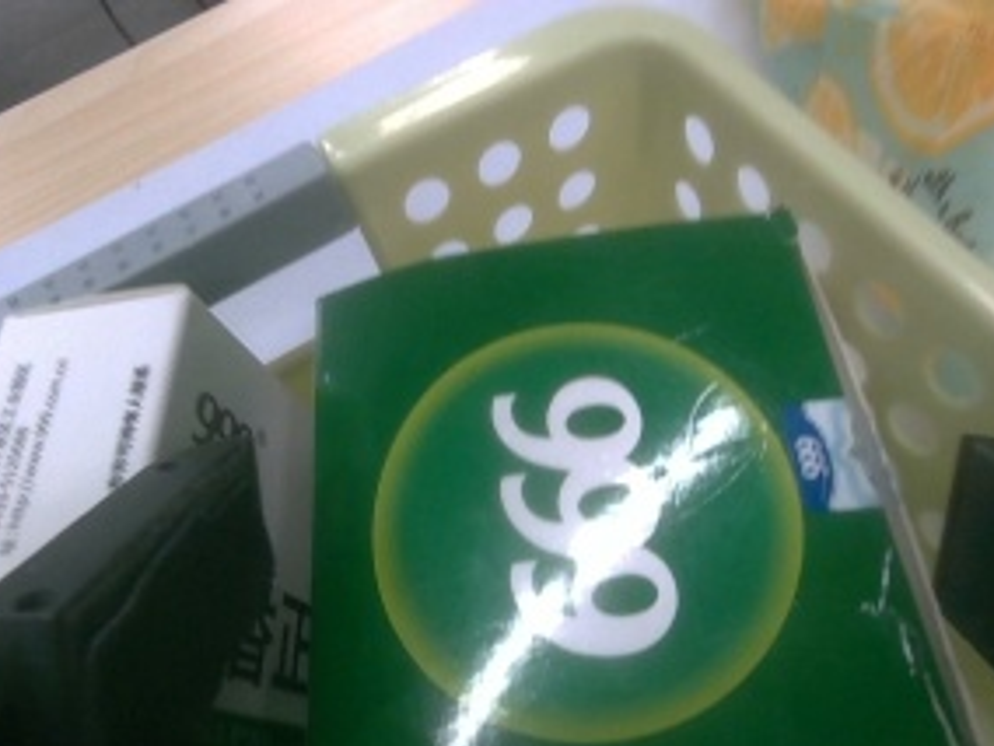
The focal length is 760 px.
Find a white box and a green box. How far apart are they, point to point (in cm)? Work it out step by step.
White box: at (120, 376), depth ≈ 9.7 cm
Green box: at (621, 656), depth ≈ 8.8 cm
Gap in the image plane ≈ 7.1 cm
Depth gap = 9.7 - 8.8 = 0.9 cm
Straight-line distance = √(gap in the image plane² + depth gap²) = √(7.1² + 0.9²) = 7.2 cm
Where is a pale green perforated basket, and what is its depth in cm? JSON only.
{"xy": [607, 127], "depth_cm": 14.3}
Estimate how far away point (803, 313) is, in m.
0.106
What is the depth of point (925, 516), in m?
0.132
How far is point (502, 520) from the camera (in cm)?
9.7
